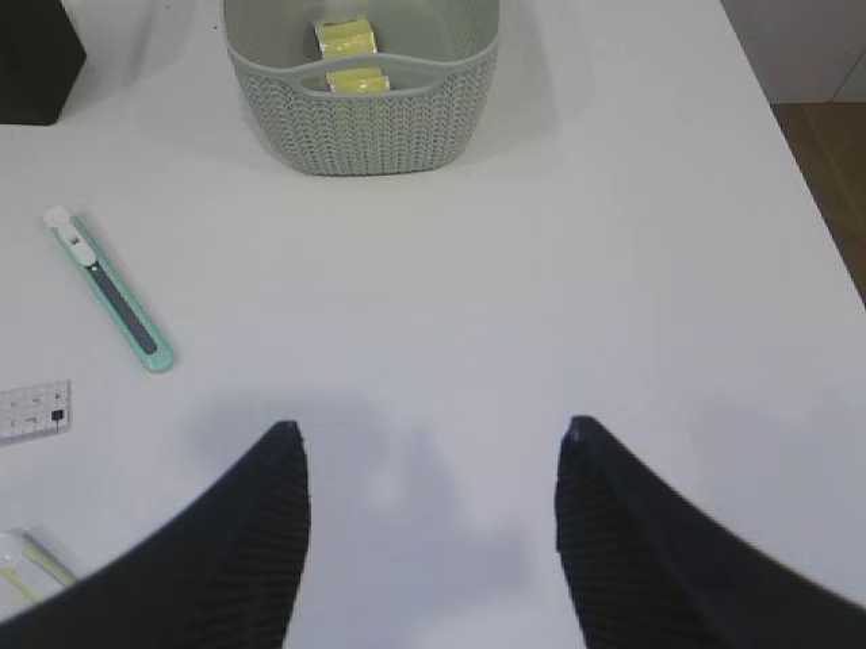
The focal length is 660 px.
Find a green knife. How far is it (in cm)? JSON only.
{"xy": [110, 287], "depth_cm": 36.2}
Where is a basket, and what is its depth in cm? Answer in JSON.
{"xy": [366, 103], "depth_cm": 35.2}
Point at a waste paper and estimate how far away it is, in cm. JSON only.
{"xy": [347, 39], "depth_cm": 46.3}
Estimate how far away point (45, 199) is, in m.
0.404
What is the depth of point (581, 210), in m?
0.410
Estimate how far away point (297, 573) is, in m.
0.109
